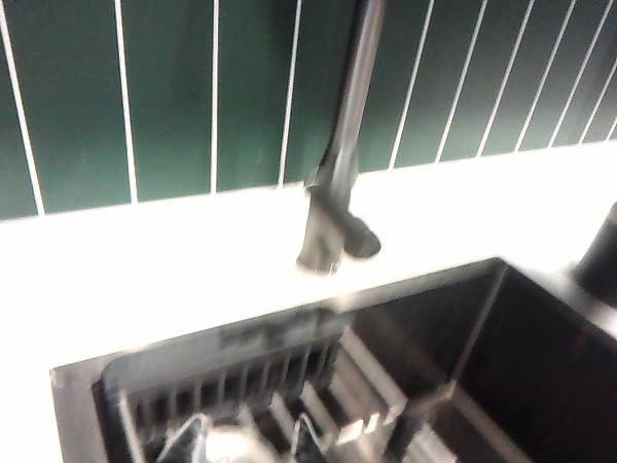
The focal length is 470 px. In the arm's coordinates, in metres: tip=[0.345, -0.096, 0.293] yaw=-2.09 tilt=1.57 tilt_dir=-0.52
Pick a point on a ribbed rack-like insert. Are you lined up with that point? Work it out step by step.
Ribbed rack-like insert: pixel (226, 375)
Where the gripper would land, going straight down: below the picture
Error right in the picture ≈ -0.038 m
Error up in the picture ≈ 0.217 m
Picture right, in the arm's axes = (cos(yaw), sin(yaw)) = (cos(-2.09), sin(-2.09)) = (-0.496, -0.868)
Picture up, in the arm's axes = (-sin(yaw), cos(yaw)) = (0.868, -0.496)
Move = error right · picture right + error up · picture up = -0.038 · (-0.496, -0.868) + 0.217 · (0.868, -0.496) = (0.207, -0.075) m
Goal = tip + move = (0.345, -0.096) + (0.207, -0.075) = (0.552, -0.171) m
Distance to move = √(0.207² + (-0.075)²) = 0.220 m
Lined up (within 0.02 m)? 0.220 ≥ 0.02, so no
